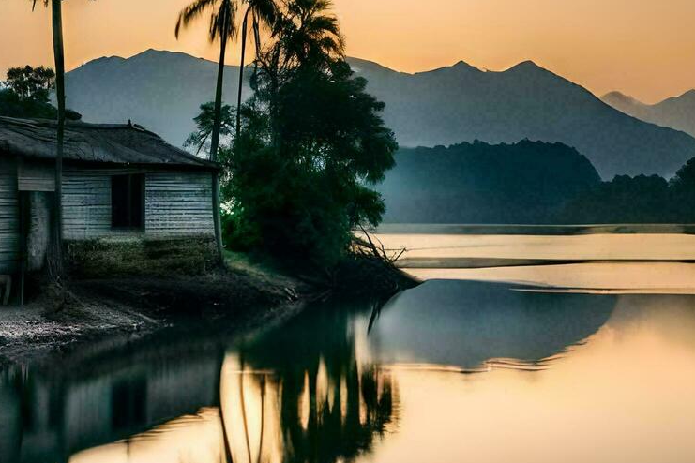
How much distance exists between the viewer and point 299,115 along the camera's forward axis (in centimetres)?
4430

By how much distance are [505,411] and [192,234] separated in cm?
1732

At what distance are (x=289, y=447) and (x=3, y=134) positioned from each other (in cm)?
1607

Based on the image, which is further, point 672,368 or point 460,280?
point 460,280

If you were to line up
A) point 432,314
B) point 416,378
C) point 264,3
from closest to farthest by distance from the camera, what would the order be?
point 416,378, point 432,314, point 264,3

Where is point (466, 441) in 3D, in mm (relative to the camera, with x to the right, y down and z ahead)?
(1742, 3070, 14806)

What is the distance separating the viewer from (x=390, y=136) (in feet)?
147

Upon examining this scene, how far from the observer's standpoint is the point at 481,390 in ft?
63.4

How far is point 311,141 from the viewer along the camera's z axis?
44.4 m

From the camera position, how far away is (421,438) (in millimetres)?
15179

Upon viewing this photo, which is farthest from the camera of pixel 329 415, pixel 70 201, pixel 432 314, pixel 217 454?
pixel 432 314

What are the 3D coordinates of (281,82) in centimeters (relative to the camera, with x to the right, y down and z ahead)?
(-299, -685, 4720)

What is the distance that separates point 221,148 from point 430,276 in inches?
631

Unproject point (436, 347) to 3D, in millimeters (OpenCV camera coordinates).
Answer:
(2291, 2963, 26009)

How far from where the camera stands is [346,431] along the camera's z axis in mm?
15903

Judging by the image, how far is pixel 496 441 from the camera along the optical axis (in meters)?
14.7

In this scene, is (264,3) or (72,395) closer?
(72,395)

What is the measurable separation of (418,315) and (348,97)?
13.7 metres

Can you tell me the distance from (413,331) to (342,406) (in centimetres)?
1195

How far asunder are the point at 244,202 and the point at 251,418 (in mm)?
23631

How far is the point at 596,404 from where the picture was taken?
1763 cm

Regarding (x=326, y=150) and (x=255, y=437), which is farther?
(x=326, y=150)

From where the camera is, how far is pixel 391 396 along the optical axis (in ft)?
62.2
